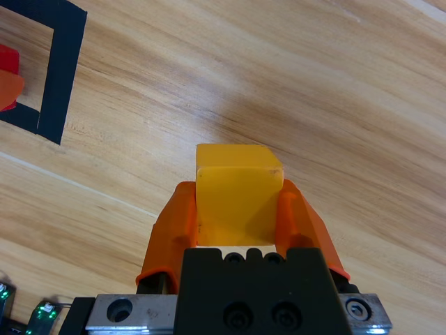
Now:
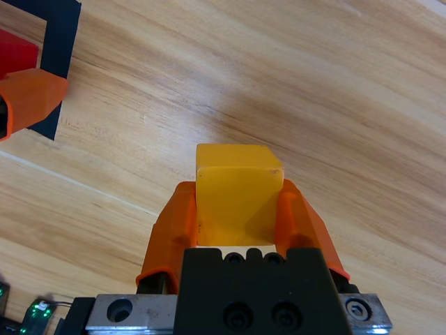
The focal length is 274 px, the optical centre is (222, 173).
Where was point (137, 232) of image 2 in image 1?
[141, 234]
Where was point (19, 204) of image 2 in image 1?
[25, 207]
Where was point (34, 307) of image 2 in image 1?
[40, 309]
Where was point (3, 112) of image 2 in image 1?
moved
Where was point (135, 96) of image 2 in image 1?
[139, 101]
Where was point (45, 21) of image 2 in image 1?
[52, 30]
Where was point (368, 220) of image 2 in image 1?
[369, 222]
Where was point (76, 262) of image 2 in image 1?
[81, 264]
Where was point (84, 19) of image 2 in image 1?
[90, 27]
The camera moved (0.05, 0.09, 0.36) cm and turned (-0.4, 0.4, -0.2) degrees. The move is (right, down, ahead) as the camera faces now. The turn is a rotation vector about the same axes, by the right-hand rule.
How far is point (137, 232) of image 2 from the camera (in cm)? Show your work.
In image 1: (141, 234)
Lens distortion: small
Without the rotation = (141, 234) rotated by (0.4, -0.4, 0.2) degrees = (139, 232)
Shift in x = 139 − 137 = 2 px, too small to triangulate
Depth by eye ≈ 24.5 cm
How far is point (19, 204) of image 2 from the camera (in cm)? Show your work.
In image 1: (25, 207)
Lens distortion: small
Without the rotation = (25, 207) rotated by (0.4, -0.4, 0.2) degrees = (22, 205)
Shift in x = 22 − 19 = 3 px, too small to triangulate
Depth by eye ≈ 24.1 cm
